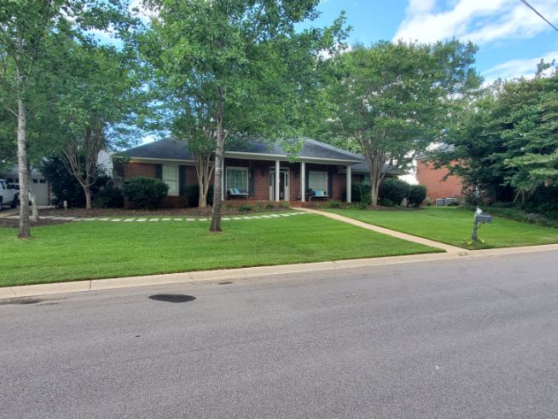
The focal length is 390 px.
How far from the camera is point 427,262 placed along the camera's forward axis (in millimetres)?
9530

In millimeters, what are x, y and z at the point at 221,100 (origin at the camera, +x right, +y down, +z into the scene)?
(-1738, -3255, 11519)

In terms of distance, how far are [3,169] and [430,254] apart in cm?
2211

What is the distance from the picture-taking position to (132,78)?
12.3 metres

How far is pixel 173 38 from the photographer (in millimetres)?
10232

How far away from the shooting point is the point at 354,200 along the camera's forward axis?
84.1 ft

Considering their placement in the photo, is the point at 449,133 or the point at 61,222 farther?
the point at 449,133

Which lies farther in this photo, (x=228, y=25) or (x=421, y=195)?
(x=421, y=195)

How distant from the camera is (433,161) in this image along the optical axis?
23157 mm

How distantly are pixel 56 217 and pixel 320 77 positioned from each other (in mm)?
11638

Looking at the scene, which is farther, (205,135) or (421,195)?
(421,195)

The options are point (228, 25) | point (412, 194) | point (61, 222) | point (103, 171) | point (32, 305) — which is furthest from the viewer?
point (412, 194)

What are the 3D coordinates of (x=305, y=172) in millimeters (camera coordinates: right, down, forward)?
(1585, -2273, 24097)

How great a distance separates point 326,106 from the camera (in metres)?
11.9

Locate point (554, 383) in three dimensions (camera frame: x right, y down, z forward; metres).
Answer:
(2.33, 1.47, 3.36)

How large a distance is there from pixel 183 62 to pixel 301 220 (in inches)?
315

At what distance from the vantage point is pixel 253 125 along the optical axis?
14.9 metres

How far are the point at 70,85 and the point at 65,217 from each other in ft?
22.8

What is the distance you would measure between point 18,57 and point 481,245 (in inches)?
555

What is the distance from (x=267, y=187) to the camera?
76.0 feet

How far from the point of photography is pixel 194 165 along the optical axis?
68.4 feet

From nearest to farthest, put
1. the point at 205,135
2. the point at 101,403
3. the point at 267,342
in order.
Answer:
the point at 101,403, the point at 267,342, the point at 205,135

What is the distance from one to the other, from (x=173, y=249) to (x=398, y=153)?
1637cm
